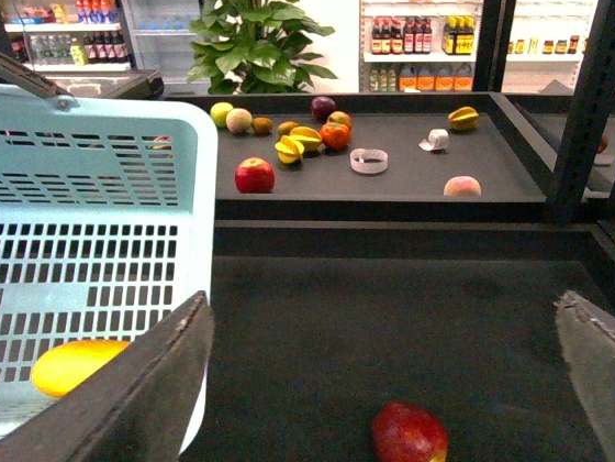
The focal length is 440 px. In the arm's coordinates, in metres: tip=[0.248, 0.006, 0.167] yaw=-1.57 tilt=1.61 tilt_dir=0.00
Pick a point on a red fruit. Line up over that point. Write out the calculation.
Red fruit: pixel (410, 435)
Where the gripper would land: below the picture
Error right in the picture ≈ 0.058 m
Error up in the picture ≈ 0.222 m
Picture right, in the arm's axes = (cos(yaw), sin(yaw)) = (cos(-1.57), sin(-1.57)) = (0.001, -1.000)
Picture up, in the arm's axes = (-sin(yaw), cos(yaw)) = (1.000, 0.001)
Move = error right · picture right + error up · picture up = 0.058 · (0.001, -1.000) + 0.222 · (1.000, 0.001) = (0.222, -0.058) m
Goal = tip + move = (0.248, 0.006) + (0.222, -0.058) = (0.470, -0.052) m
Length of the move = √(0.222² + (-0.058)²) = 0.229 m
Lined up already (within 0.02 m)? 0.229 ≥ 0.02, so no
